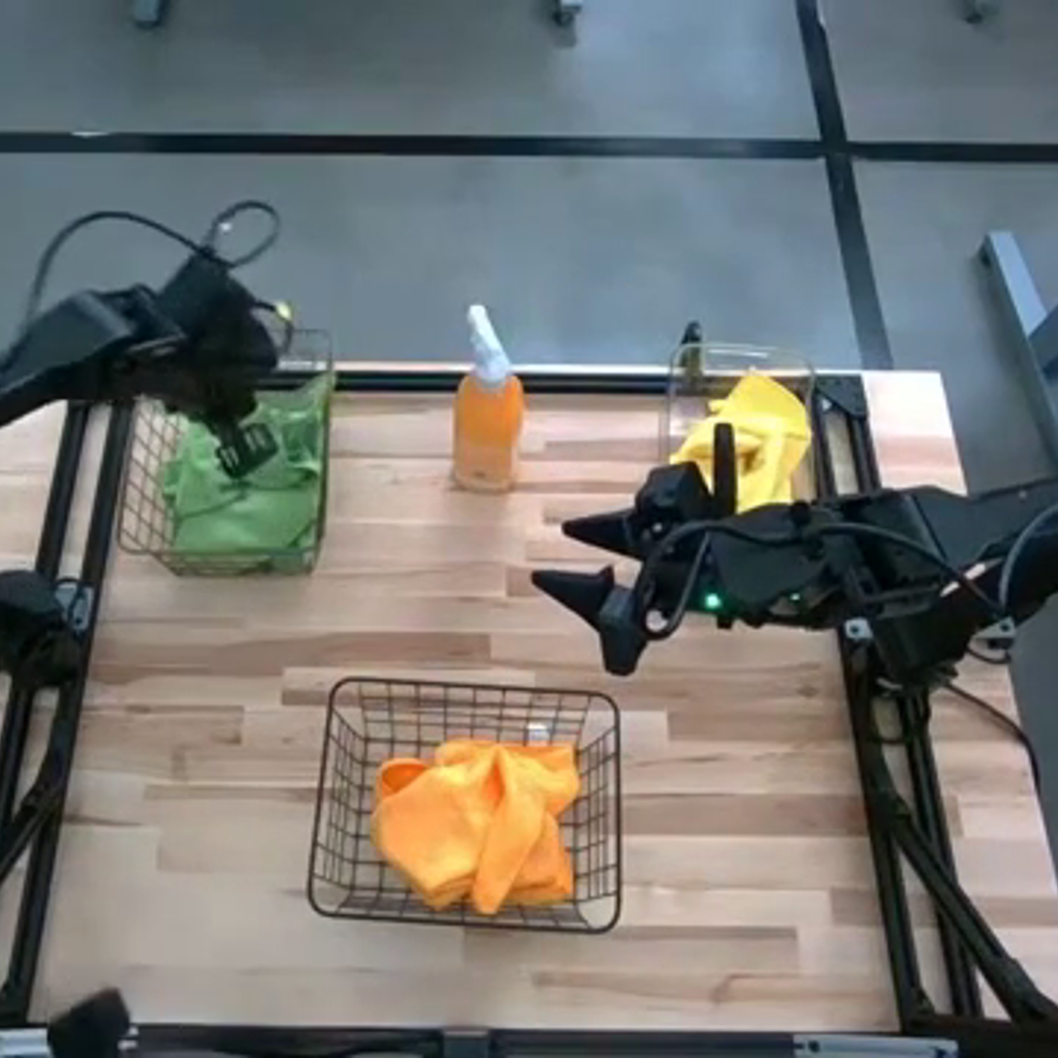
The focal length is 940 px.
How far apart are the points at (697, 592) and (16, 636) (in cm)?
64.3
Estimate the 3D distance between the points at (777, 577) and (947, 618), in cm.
41.9
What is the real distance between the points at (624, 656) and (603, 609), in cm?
3.6
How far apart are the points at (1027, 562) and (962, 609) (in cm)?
8.0
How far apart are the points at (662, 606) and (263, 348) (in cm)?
44.3
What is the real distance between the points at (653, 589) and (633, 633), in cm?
6.1
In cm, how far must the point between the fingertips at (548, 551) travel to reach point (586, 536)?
3.6
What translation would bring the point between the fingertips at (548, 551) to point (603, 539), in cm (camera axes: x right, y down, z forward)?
4.5, -0.9, 1.0
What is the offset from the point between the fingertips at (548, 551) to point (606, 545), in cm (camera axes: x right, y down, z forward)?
4.8, -0.4, 1.2
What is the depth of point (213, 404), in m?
0.883
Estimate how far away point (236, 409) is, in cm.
90.6
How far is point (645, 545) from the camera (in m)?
0.729
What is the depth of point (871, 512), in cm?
60.7
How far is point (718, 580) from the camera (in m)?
0.638
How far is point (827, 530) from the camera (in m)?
0.547
